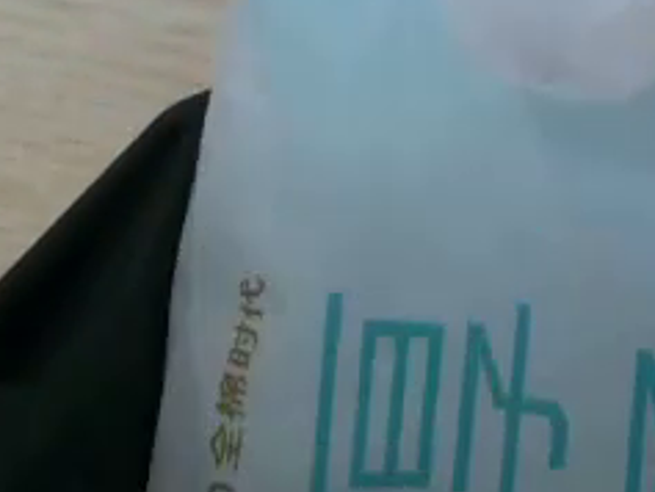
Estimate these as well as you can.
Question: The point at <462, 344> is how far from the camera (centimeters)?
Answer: approximately 8.2cm

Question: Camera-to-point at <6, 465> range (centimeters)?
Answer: approximately 7.8cm

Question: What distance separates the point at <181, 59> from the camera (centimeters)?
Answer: approximately 16.6cm

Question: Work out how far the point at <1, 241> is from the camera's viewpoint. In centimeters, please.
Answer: approximately 17.0cm

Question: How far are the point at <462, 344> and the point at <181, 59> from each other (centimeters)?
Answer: approximately 10.1cm

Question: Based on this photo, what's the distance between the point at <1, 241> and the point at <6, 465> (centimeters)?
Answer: approximately 9.8cm

